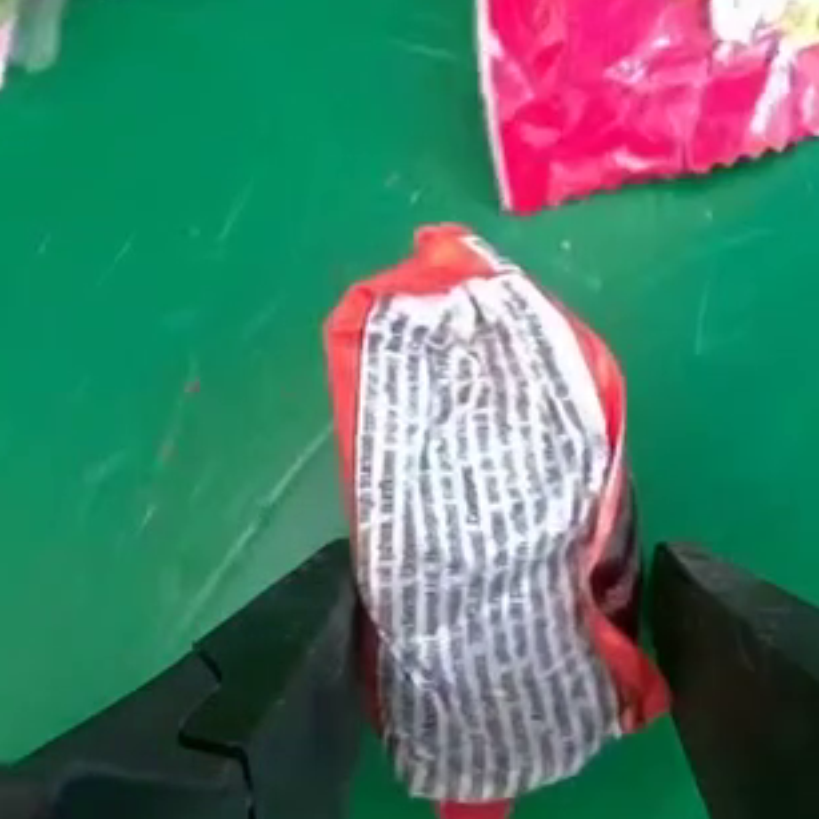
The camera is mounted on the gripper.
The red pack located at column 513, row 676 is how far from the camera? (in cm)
9.2 centimeters
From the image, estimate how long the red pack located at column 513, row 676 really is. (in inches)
2.6 inches
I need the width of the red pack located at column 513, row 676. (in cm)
3.1 centimeters
